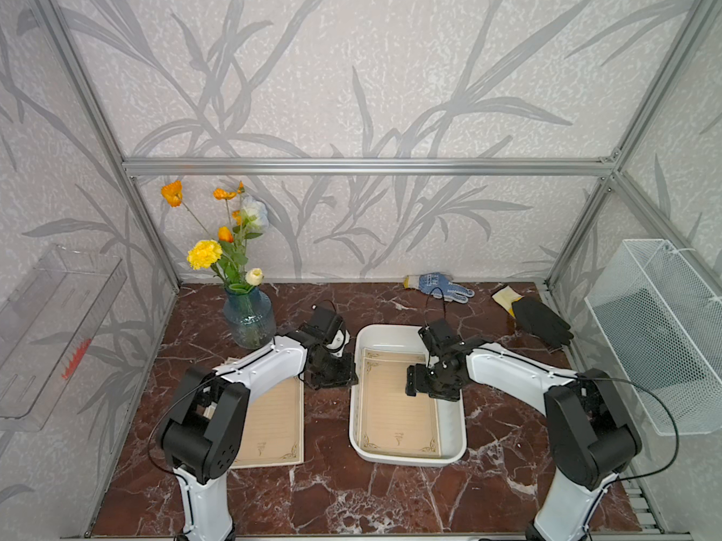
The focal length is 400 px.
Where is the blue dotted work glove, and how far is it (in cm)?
(432, 283), 120.3 cm
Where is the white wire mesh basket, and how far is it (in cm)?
(712, 379), 59.8 cm
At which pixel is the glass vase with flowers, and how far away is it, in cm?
(251, 319), 99.8 cm
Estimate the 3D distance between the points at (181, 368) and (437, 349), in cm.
67.6
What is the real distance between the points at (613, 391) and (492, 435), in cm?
44.1
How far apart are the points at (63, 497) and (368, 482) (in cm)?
62.1
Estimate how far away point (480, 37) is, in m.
0.779
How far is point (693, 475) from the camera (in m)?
0.779
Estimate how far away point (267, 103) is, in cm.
87.4
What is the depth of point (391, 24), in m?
0.764
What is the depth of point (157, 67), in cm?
81.0
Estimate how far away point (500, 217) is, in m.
1.108
